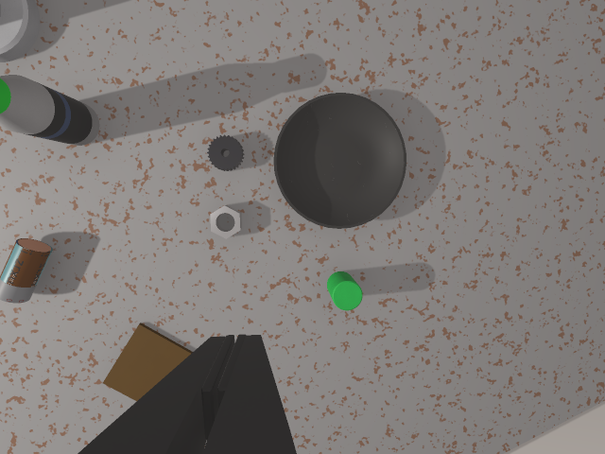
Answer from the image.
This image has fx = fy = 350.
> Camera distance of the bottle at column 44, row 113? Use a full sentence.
The bottle at column 44, row 113 is at a depth of 0.292 m.
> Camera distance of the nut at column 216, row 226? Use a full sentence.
The nut at column 216, row 226 is at a depth of 0.381 m.
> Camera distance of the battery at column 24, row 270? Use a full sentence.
The battery at column 24, row 270 is at a depth of 0.359 m.
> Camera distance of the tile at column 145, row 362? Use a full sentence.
The tile at column 145, row 362 is at a depth of 0.403 m.
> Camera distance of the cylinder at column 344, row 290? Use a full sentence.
The cylinder at column 344, row 290 is at a depth of 0.367 m.
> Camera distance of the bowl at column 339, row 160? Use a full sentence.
The bowl at column 339, row 160 is at a depth of 0.395 m.
